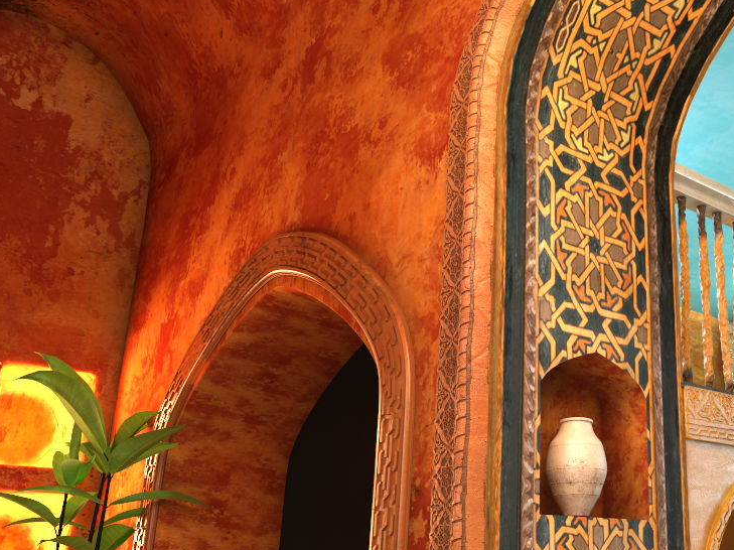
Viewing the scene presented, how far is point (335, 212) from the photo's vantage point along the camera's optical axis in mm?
4463

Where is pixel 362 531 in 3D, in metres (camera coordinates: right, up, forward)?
(0.01, -1.49, 5.05)

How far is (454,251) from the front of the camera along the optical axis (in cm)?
344

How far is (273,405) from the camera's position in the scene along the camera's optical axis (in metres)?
5.82

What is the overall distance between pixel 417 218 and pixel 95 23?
439 cm

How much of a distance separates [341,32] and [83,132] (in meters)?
3.10

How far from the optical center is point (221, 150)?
6161 mm

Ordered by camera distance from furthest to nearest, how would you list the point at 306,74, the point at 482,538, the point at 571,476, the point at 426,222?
the point at 306,74
the point at 426,222
the point at 571,476
the point at 482,538

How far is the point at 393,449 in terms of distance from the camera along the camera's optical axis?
346cm

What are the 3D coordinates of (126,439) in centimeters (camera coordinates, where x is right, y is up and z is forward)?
(-140, -100, 557)

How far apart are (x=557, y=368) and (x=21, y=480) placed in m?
4.28

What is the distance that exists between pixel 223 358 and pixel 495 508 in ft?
9.15

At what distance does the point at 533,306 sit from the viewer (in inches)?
130

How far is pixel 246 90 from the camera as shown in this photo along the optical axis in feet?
19.7

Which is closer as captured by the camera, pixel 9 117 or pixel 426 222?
pixel 426 222

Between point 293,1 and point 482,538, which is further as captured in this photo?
point 293,1

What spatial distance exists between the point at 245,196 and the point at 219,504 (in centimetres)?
196

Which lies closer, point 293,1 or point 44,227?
point 293,1

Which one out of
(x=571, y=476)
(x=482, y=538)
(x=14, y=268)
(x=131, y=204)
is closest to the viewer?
(x=482, y=538)

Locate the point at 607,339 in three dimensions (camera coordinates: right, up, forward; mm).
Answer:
(1010, -273, 3485)

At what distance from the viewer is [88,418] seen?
535 cm

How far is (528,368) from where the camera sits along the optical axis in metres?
3.21

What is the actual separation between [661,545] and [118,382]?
15.3ft
